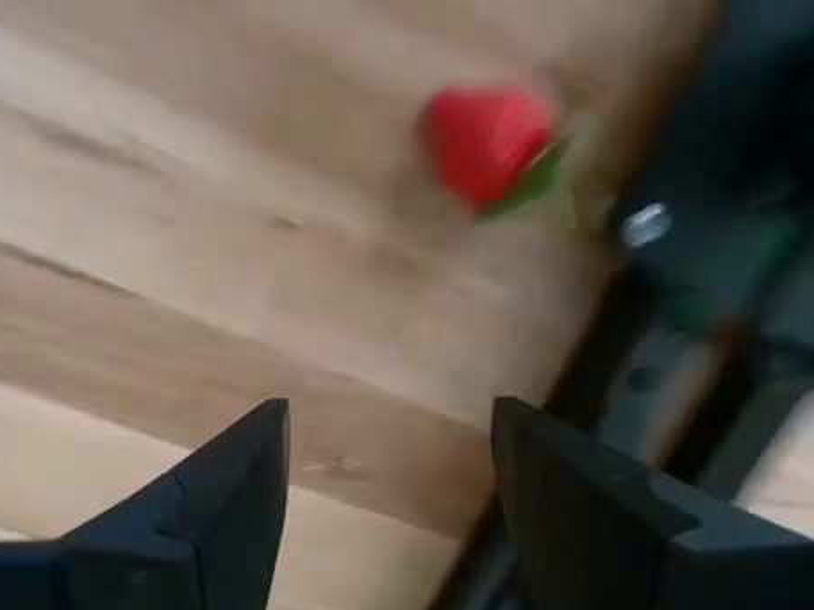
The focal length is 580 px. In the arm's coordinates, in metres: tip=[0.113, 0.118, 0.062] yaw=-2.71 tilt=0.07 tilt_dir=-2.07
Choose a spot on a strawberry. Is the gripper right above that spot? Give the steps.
Strawberry: pixel (491, 141)
Where the gripper would land: (364, 301)
Gap right in the image ≈ 0.031 m
Gap up in the image ≈ 0.050 m
Image right, in the arm's axes = (cos(yaw), sin(yaw)) = (cos(-2.71), sin(-2.71)) = (-0.908, -0.418)
Image up, in the arm's axes = (-sin(yaw), cos(yaw)) = (0.418, -0.908)
Move = gap right * image right + gap up * image up = 0.031 * (-0.908, -0.418) + 0.050 * (0.418, -0.908) = (-0.007, -0.058) m
Target = tip + move = (0.113, 0.118) + (-0.007, -0.058) = (0.106, 0.060) m
Distance to move = sqrt((-0.007)^2 + (-0.058)^2) = 0.058 m
Lined up (within 0.02 m)? 0.058 >= 0.02, so no
